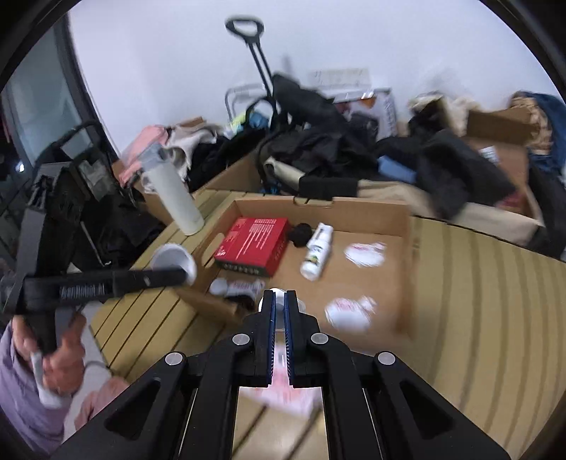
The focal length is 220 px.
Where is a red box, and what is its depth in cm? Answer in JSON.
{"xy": [252, 248], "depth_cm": 34.1}
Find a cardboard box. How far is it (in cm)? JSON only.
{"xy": [356, 219], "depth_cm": 33.3}
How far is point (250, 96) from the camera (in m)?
0.879
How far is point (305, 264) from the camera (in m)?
0.305
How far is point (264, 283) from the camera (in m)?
0.331
